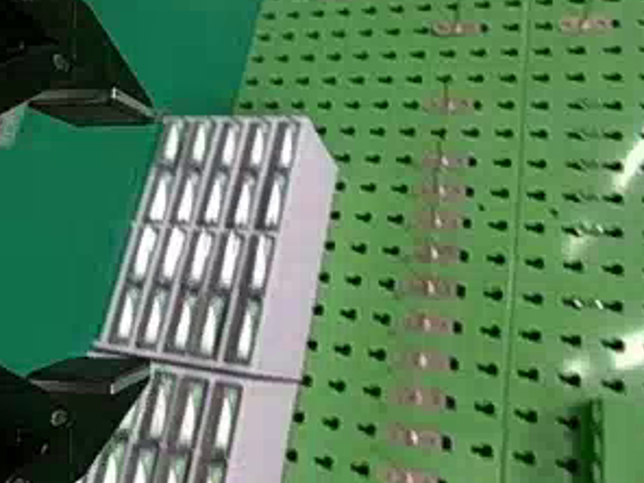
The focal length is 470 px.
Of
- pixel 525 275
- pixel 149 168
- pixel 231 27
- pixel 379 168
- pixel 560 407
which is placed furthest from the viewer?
pixel 231 27

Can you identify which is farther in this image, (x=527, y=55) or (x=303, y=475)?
(x=527, y=55)

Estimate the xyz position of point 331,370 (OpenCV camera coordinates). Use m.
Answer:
(0.015, 0.182, 0.661)

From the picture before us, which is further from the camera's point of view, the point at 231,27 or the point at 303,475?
the point at 231,27

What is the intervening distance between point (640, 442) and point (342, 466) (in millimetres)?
365

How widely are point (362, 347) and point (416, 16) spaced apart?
57.6 centimetres

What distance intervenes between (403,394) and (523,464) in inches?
6.55

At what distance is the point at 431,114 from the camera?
742 millimetres

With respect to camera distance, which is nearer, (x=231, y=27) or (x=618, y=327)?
(x=618, y=327)

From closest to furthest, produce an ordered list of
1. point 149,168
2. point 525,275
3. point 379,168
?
point 525,275 < point 149,168 < point 379,168

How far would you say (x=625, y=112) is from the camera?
648 mm

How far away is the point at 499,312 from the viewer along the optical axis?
2.023 ft

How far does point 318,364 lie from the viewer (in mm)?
669

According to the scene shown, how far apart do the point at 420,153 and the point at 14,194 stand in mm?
527

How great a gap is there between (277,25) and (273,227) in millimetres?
508

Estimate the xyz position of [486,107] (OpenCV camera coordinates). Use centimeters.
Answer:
(25.8, -21.0, 71.7)

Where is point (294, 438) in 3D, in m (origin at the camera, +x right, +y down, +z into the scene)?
(-0.036, 0.270, 0.646)

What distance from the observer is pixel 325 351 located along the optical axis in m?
0.672

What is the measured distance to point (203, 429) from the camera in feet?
1.697

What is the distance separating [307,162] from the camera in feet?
2.096

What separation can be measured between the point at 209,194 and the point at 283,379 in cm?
26.3

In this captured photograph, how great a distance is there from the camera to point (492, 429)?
1.886 feet

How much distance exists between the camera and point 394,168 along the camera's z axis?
2.398ft
